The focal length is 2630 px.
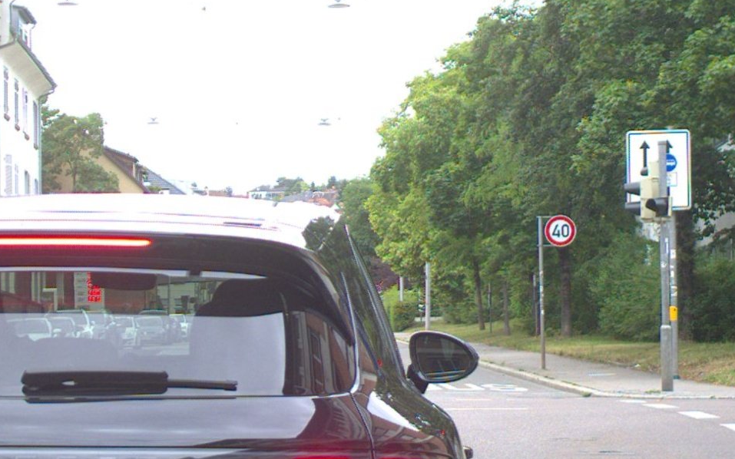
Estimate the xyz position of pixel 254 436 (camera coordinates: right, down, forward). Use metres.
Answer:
(-0.23, 0.42, 5.35)

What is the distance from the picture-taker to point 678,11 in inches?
1728

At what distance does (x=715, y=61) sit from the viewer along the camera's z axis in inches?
1667

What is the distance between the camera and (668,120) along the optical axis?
1710 inches

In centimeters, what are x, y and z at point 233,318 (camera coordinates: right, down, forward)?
(-29, 19, 565)

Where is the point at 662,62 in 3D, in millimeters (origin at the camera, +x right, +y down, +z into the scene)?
(4888, -2749, 43699)

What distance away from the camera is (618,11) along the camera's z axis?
44592mm

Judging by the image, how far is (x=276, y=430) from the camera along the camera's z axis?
5.39 meters

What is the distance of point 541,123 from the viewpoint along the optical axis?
5559 cm

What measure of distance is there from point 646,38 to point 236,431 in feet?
131

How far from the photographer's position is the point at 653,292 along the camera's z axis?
7140 cm

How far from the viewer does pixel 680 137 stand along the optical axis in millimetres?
41790

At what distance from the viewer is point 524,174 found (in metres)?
62.1
